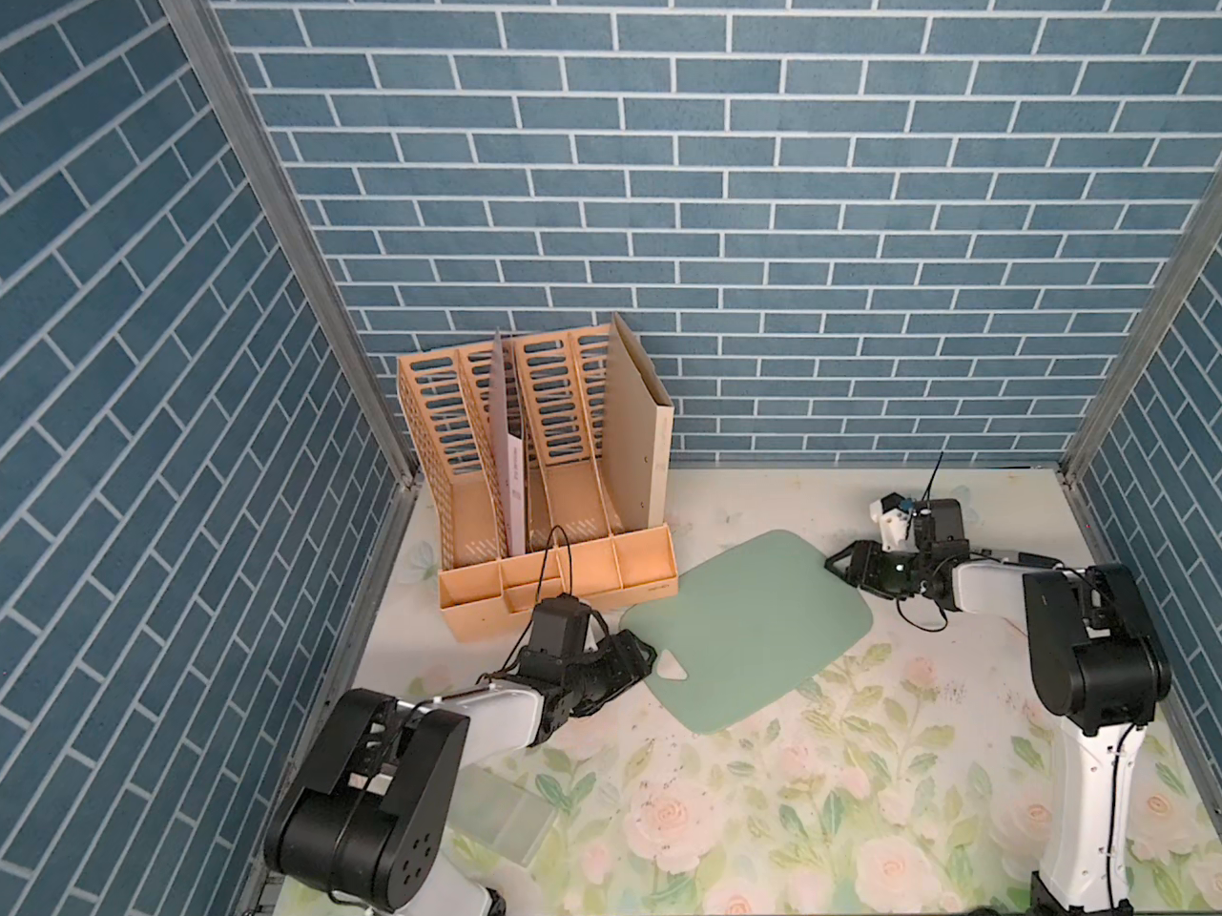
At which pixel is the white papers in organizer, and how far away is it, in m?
(508, 460), 0.872 m
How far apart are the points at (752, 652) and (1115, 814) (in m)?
0.490
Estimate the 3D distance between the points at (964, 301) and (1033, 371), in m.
0.193
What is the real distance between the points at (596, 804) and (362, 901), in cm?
43.6
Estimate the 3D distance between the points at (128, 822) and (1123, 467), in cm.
136.9
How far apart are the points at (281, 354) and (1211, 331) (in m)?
1.240
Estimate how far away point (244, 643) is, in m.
0.842
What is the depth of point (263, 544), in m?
0.872
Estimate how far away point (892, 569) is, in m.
0.958
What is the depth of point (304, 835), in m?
0.453
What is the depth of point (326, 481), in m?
1.032
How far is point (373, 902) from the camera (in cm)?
45.0
